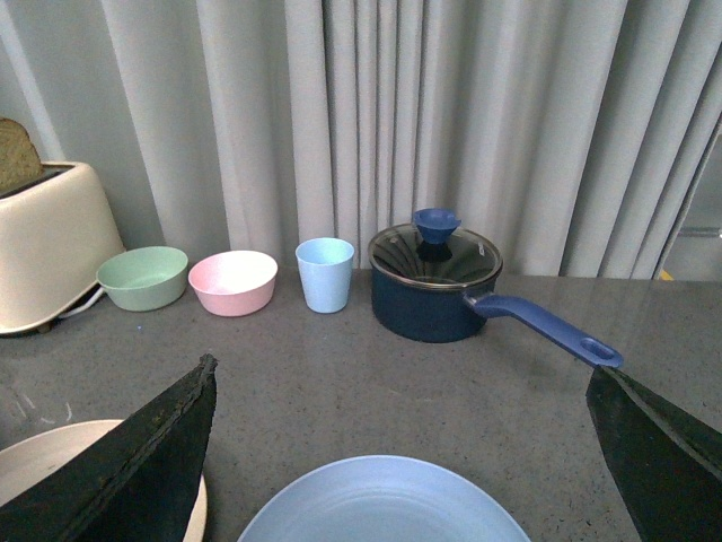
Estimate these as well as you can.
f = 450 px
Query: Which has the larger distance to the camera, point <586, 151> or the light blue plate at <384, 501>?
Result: Point <586, 151> is more distant.
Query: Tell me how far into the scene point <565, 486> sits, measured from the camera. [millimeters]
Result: I'd say 387 millimeters.
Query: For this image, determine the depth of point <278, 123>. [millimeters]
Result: Roughly 624 millimeters.
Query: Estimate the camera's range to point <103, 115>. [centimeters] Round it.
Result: 63 centimeters.
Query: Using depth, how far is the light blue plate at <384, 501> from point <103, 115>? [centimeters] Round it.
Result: My estimate is 63 centimeters.
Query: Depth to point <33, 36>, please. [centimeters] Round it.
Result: Roughly 56 centimeters from the viewpoint.
